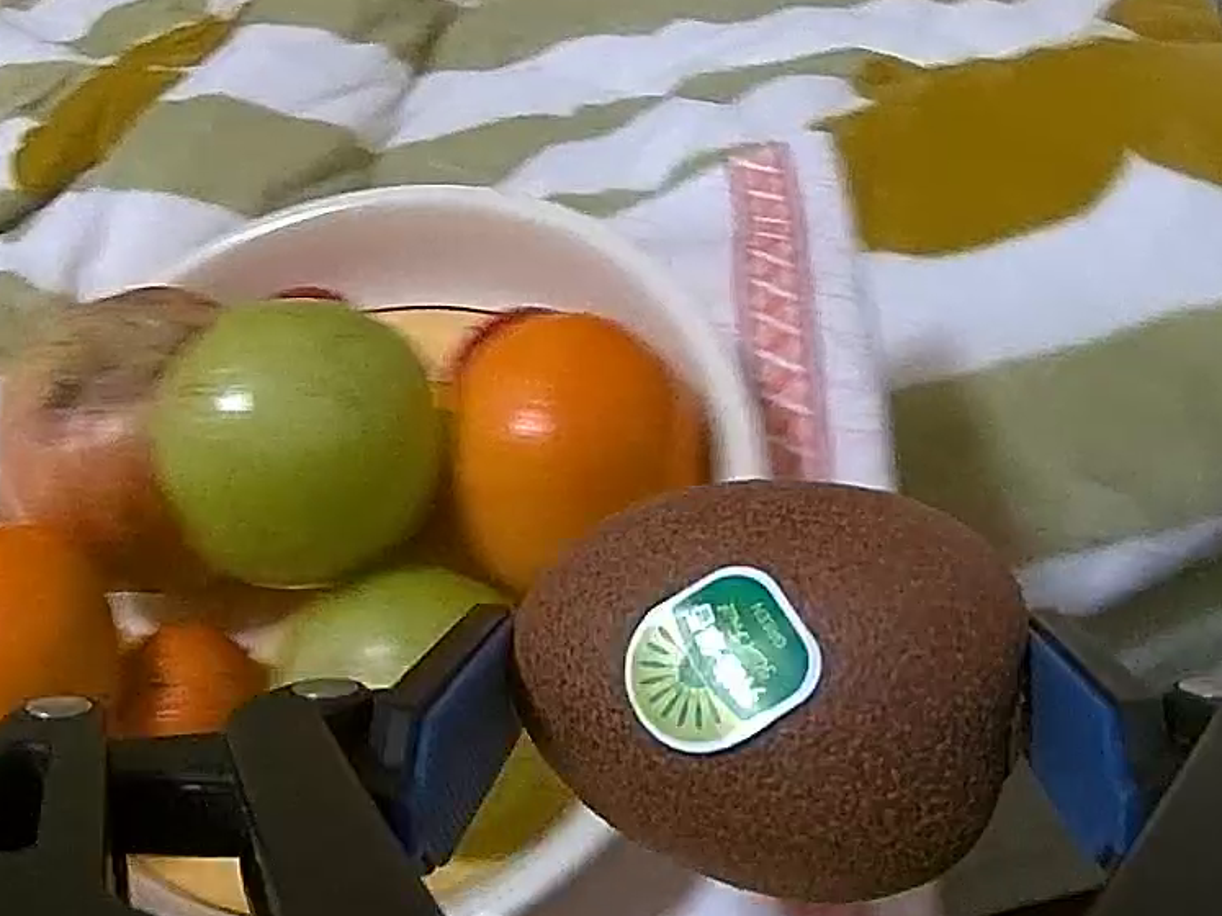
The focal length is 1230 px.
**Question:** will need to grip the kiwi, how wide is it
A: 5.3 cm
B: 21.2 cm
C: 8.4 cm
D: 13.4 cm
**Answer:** A

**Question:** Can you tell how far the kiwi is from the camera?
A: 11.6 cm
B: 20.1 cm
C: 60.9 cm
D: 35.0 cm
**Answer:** A

